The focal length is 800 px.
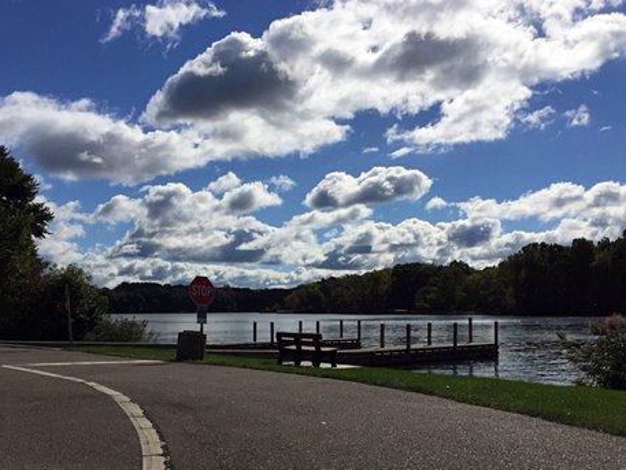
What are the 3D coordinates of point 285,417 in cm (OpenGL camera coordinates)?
(-36, -243, -1065)

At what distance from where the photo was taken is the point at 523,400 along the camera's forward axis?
1259 centimetres

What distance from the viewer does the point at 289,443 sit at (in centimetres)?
870

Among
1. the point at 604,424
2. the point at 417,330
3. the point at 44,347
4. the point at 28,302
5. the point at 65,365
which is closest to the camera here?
the point at 604,424

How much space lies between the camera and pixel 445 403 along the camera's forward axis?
12.6 meters

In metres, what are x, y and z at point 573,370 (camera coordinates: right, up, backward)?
(10.07, -5.25, -30.60)

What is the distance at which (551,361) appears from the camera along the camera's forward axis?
3665 centimetres

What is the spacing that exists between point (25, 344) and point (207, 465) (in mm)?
25261

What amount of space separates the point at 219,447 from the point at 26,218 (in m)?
36.4

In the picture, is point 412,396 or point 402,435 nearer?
point 402,435

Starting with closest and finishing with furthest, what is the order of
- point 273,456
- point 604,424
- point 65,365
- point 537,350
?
point 273,456 < point 604,424 < point 65,365 < point 537,350

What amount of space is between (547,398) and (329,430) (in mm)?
5033

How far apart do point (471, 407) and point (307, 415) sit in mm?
2819

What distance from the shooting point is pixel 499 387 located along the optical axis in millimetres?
14935

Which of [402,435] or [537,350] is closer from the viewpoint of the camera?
[402,435]

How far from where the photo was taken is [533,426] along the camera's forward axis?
10.1 metres

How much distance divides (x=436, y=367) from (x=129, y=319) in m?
16.7

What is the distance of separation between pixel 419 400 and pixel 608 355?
29.2 feet

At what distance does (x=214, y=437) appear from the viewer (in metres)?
9.02

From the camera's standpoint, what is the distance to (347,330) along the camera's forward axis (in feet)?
257

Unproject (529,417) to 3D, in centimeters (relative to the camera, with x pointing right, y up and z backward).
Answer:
(303, -255, -1107)

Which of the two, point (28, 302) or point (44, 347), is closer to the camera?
point (44, 347)

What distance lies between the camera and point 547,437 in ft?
30.4
